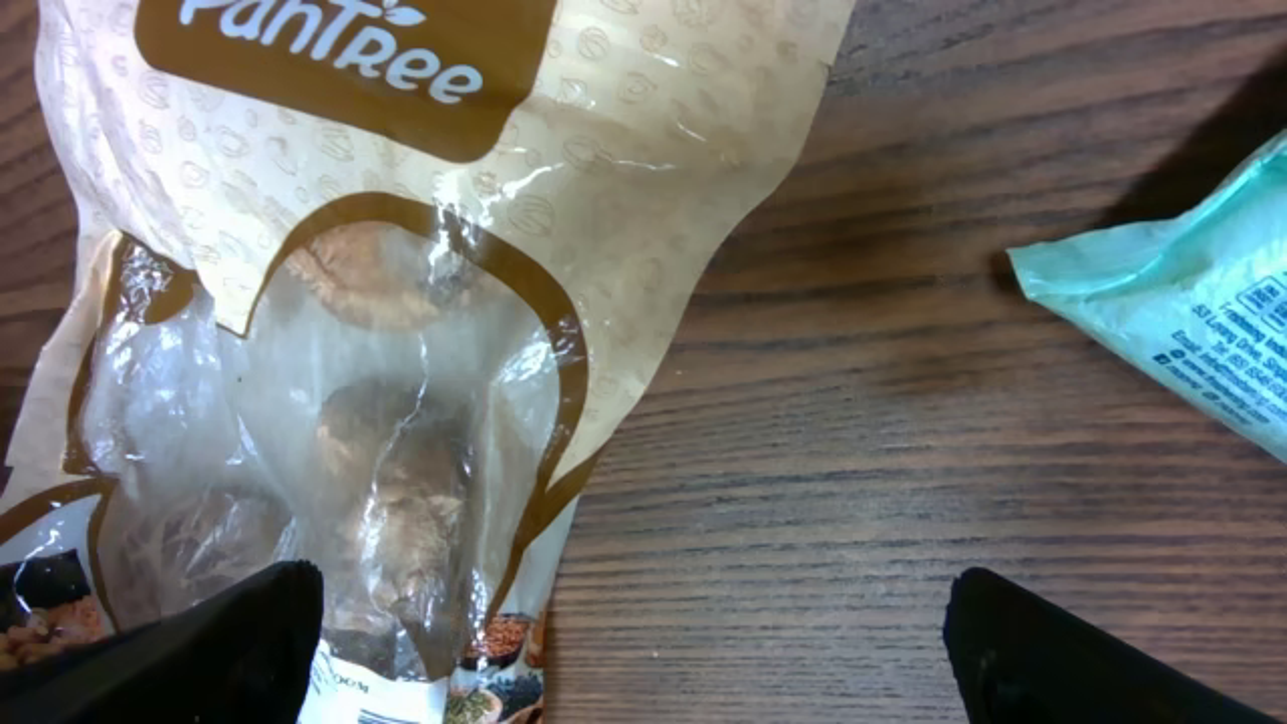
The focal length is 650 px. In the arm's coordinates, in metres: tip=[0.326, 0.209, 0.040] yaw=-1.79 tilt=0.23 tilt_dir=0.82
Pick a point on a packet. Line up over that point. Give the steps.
Packet: at (1169, 288)
Where the gripper would land: (683, 455)
Gap right in the picture: about 0.070 m
Gap up in the picture: about 0.045 m
Picture right, in the arm's axes = (cos(yaw), sin(yaw)) = (cos(-1.79), sin(-1.79)) = (-0.217, -0.976)
Picture up, in the arm's axes = (-sin(yaw), cos(yaw)) = (0.976, -0.217)
Move = gap right * picture right + gap up * picture up = 0.070 * (-0.217, -0.976) + 0.045 * (0.976, -0.217) = (0.029, -0.078) m
Target = tip + move = (0.326, 0.209) + (0.029, -0.078) = (0.355, 0.131) m
Distance to move = sqrt(0.029^2 + (-0.078)^2) = 0.083 m
Already lined up (within 0.02 m)? 0.083 >= 0.02, so no
